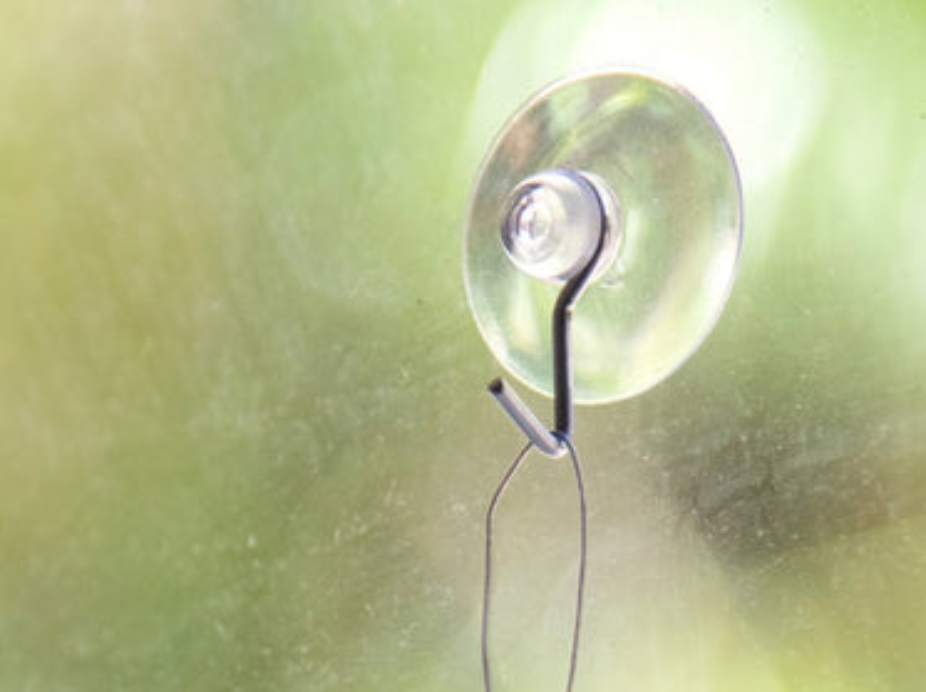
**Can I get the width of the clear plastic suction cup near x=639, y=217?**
Approx. 0.040 metres

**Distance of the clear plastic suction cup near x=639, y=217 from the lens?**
Approx. 0.346 metres

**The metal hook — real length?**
Approx. 0.031 metres

